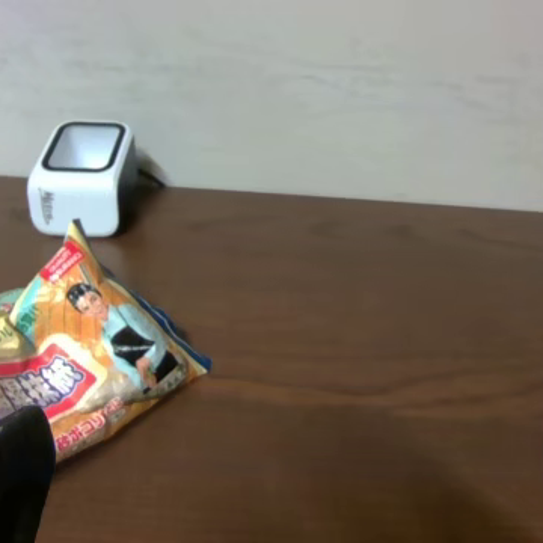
Figure out whether the small white box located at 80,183 lies left or right of the hand.
Left
how far till the fingertips are even with the small white box
Use centimetres.
Around 38.2 centimetres
Please say if the snack bag located at 83,355 is on the left or right of the tool.
Left
